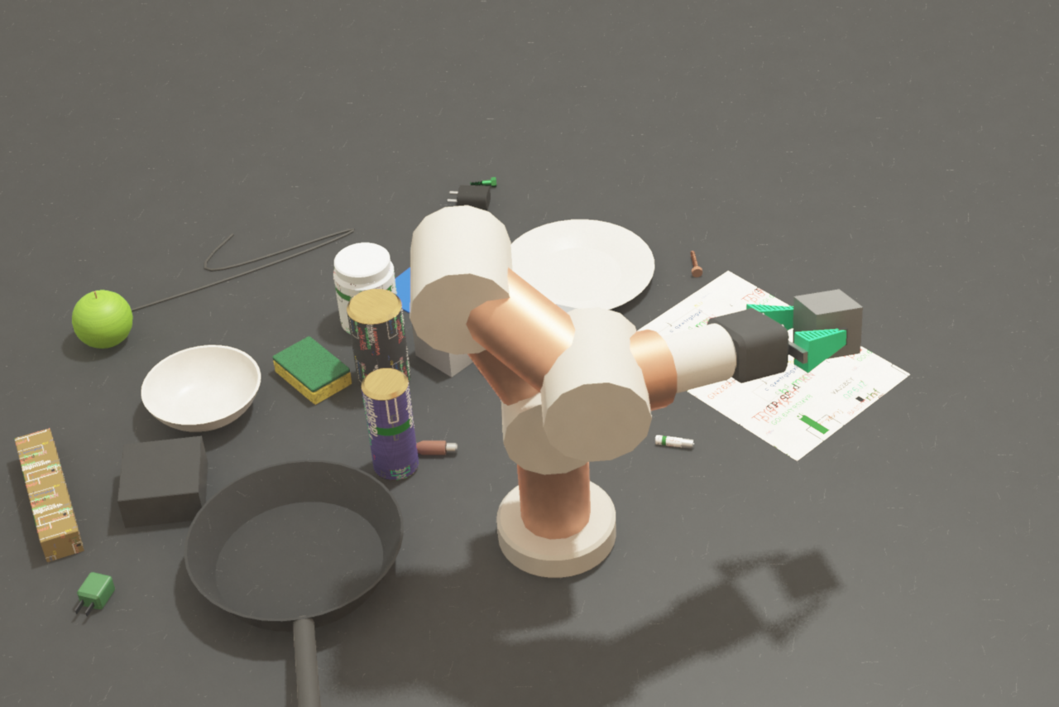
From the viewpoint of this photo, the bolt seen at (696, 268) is 2.2 metres away.
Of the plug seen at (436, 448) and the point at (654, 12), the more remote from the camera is the point at (654, 12).
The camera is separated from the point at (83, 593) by 1.9 metres.
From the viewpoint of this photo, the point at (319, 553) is 1.9 metres away.
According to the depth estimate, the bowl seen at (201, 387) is 2.1 metres from the camera.
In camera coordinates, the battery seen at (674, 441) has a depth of 2.0 metres.
